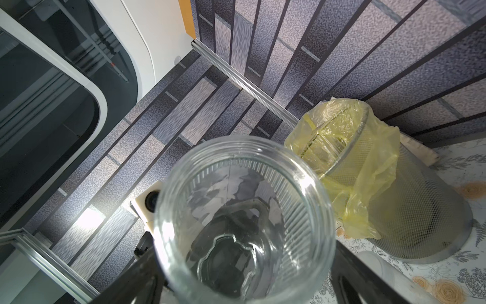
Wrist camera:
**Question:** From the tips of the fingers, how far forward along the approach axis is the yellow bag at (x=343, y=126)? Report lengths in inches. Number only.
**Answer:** 14.3

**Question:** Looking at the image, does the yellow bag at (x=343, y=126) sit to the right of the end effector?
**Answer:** Yes

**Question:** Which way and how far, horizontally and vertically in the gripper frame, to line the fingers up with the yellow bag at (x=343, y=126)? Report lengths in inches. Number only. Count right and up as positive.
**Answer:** [9.8, -2.0]

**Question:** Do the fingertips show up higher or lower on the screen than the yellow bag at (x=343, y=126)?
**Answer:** Lower

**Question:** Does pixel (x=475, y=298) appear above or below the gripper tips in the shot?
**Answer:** Below

